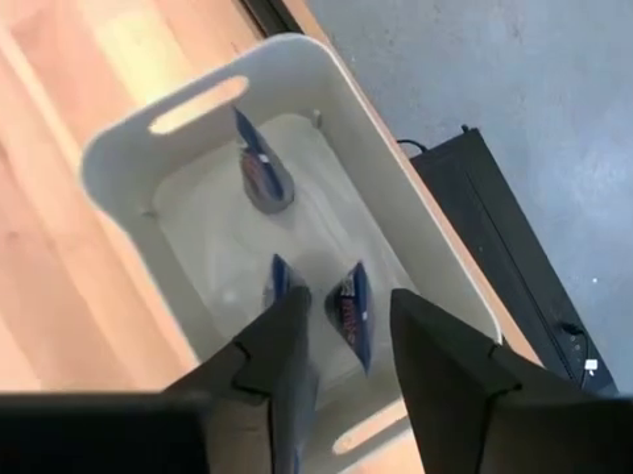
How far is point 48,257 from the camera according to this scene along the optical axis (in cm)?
27.5

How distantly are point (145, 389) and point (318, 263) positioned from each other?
0.442ft

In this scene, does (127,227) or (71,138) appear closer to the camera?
(127,227)

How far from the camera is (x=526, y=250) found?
0.644m

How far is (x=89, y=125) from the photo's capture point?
28.5 centimetres

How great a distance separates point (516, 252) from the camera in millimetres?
642

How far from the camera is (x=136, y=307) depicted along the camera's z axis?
0.274 metres

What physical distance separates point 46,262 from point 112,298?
0.049 meters

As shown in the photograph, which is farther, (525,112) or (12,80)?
(525,112)

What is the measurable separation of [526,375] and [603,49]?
1.468m

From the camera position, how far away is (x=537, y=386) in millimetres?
61

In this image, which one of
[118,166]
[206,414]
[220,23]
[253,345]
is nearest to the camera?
[206,414]

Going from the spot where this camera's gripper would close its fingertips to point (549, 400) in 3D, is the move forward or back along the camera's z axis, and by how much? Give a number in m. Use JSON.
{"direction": "back", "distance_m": 0.053}

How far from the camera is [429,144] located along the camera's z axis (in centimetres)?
114.2

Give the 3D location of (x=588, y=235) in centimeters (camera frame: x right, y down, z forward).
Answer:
(72.6, -0.5, 114.0)

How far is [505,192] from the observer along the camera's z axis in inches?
25.66

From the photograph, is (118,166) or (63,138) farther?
(63,138)

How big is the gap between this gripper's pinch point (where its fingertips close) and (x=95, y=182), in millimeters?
160

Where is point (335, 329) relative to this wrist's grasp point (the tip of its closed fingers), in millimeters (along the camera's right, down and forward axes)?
(2, 41, 164)

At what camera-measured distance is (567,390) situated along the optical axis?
0.201 ft

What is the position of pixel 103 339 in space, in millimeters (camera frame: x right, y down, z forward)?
(-136, 65, 271)

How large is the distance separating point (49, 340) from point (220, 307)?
4.36 inches

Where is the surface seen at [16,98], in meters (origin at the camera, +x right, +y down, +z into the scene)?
(-0.202, -0.094, 0.285)

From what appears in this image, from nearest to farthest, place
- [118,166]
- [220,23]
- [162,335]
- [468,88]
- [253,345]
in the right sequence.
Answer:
[253,345] < [118,166] < [162,335] < [220,23] < [468,88]

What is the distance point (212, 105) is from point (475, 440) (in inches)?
8.48

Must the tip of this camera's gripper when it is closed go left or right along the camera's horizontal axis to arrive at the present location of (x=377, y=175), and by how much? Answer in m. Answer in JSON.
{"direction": "right", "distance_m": 0.024}

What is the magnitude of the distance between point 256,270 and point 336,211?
0.065 meters
